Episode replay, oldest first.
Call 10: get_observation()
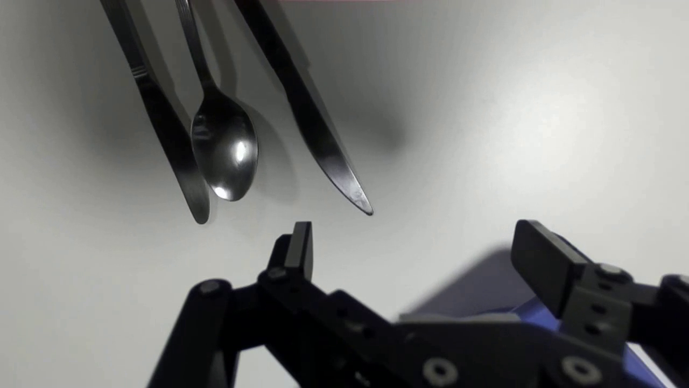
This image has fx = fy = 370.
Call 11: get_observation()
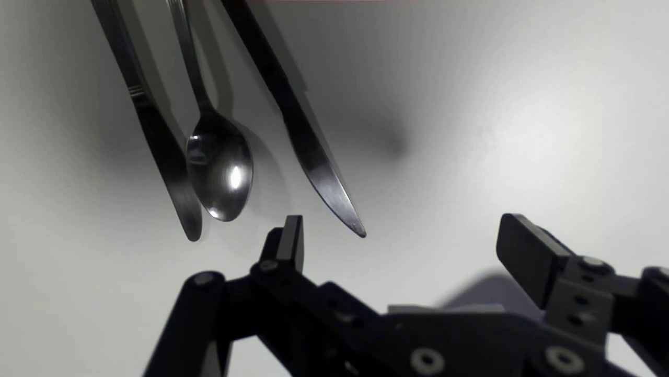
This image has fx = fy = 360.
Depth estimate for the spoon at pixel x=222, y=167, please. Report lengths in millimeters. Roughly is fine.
209
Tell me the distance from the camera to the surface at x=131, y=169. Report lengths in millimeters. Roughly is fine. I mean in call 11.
230
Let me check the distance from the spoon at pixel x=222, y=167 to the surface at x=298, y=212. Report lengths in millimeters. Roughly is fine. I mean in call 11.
57
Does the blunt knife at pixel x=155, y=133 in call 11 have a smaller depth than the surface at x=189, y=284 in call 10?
yep
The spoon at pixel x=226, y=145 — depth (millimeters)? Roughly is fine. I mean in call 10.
216
